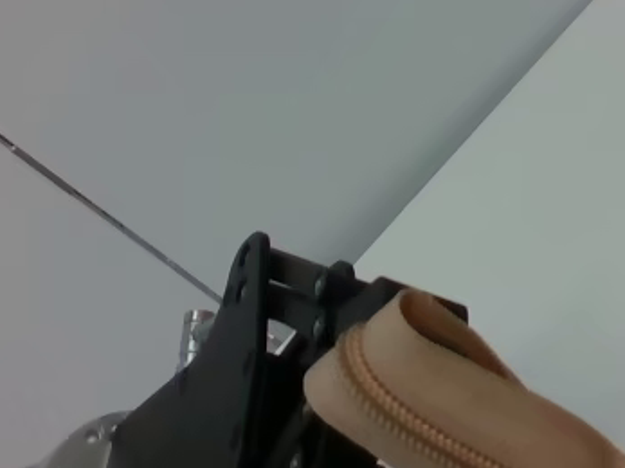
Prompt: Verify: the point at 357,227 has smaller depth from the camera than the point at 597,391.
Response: nope

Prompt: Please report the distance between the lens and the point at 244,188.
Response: 727 millimeters

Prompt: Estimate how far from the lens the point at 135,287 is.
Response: 734 millimeters

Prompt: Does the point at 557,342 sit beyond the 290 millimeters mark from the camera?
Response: yep

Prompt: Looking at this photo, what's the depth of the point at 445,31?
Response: 723 millimeters

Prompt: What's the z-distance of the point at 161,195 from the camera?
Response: 714 millimeters

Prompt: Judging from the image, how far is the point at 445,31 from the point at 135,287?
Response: 266 millimeters

